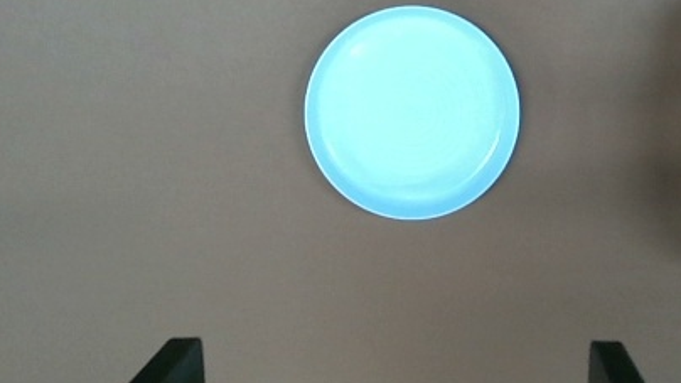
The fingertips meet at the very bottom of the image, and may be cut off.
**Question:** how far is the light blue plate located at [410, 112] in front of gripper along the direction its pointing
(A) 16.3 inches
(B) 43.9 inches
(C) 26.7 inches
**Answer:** A

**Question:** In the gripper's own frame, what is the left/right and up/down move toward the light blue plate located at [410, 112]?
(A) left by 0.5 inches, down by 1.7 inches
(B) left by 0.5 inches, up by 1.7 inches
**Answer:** B

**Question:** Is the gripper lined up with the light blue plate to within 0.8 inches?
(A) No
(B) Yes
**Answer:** A

